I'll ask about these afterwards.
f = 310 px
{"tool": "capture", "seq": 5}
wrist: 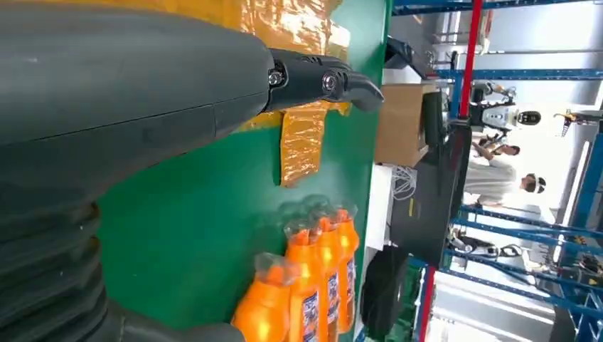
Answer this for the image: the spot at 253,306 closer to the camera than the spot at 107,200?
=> no
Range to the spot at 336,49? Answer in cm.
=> ~56.3 centimeters
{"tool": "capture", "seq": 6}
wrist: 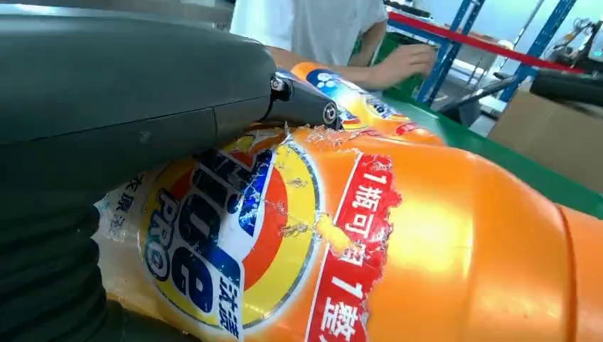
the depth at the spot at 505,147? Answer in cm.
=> ~59.2 centimeters
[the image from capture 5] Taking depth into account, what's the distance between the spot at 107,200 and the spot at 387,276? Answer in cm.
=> ~89.0 centimeters
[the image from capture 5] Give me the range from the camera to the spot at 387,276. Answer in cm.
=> ~97.6 centimeters
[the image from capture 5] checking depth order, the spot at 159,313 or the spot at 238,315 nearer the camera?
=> the spot at 159,313
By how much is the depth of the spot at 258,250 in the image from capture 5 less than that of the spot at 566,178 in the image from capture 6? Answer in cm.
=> 8.3 centimeters
